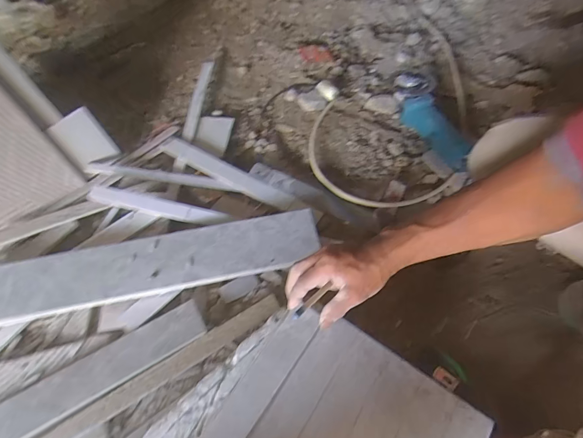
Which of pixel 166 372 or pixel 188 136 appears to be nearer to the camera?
pixel 166 372

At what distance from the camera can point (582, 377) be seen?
0.499 metres

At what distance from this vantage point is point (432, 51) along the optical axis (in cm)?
100.8

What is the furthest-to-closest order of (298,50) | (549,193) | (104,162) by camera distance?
(298,50) → (104,162) → (549,193)

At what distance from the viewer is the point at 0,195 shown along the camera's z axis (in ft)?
1.983

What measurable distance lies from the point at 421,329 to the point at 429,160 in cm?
37.2

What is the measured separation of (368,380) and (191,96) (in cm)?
79.2

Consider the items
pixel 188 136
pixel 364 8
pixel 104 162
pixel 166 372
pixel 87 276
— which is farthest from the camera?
pixel 364 8

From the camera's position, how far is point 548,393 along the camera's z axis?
1.612 feet

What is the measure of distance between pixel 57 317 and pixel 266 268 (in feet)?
1.113

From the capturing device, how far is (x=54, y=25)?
113.1 cm

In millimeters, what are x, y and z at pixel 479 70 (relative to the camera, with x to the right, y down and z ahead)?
(529, -417, 933)

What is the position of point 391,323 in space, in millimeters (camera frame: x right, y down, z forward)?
(169, 176, 560)

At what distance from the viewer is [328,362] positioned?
0.405m

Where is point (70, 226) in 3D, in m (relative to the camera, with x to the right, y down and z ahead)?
(-0.424, 0.014, 0.637)

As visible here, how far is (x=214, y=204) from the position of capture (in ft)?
2.289

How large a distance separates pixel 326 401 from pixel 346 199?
1.244 ft

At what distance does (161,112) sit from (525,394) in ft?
3.106

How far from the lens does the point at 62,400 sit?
0.483m

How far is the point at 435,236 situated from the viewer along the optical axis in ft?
1.260

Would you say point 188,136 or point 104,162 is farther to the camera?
point 188,136

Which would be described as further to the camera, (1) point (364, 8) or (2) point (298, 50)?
(1) point (364, 8)

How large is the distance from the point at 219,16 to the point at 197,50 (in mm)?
239
